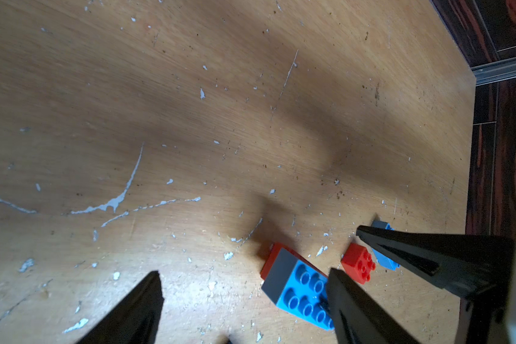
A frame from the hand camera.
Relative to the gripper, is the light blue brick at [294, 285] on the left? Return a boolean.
False
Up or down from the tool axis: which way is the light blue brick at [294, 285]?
You'd move down.
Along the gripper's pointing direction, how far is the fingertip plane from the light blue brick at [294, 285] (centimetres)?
3.7 cm ahead.
